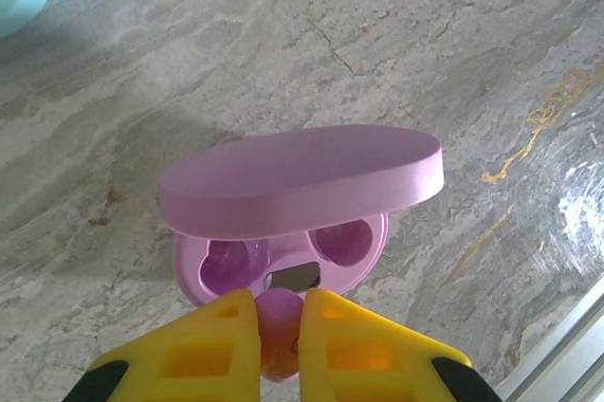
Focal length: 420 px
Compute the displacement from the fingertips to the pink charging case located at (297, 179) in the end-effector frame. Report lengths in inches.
Move 0.1 inches to the right, 1.5 inches up and 0.3 inches back.

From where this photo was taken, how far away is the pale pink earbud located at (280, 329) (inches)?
3.0 inches, roughly.

